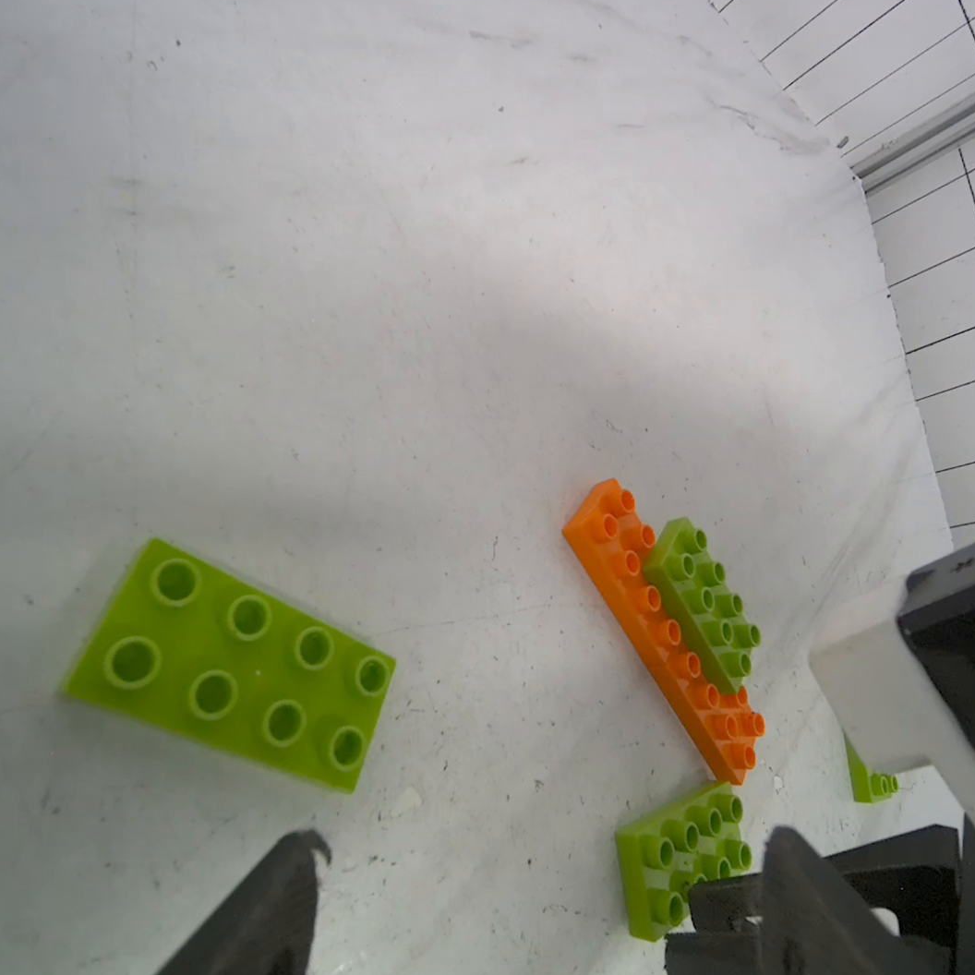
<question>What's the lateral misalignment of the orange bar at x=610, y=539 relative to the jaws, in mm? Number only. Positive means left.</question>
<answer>-39</answer>
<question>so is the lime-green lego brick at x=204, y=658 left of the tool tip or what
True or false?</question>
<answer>True</answer>
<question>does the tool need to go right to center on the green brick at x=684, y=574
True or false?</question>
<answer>True</answer>
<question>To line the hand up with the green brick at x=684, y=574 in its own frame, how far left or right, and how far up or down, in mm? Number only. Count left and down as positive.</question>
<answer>(-68, 43)</answer>
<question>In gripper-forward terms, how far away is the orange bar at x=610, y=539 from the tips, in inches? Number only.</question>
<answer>5.5</answer>
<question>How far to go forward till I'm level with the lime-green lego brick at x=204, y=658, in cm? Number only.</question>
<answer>3.9</answer>
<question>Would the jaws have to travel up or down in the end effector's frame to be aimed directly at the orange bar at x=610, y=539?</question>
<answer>down</answer>
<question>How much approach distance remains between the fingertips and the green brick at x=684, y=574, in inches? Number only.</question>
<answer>5.4</answer>
